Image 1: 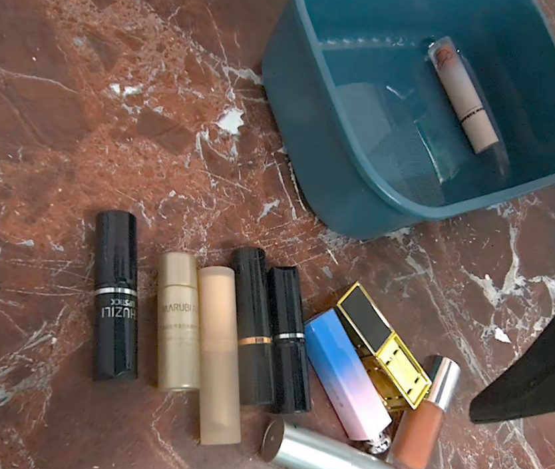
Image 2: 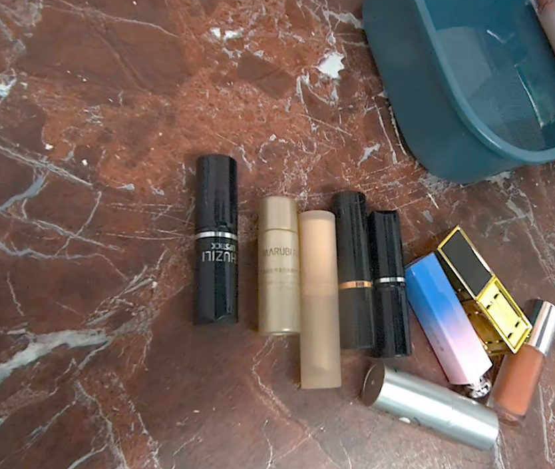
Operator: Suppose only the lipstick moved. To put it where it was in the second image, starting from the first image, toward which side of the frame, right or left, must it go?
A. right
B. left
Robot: A
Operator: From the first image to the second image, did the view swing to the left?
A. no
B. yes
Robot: B
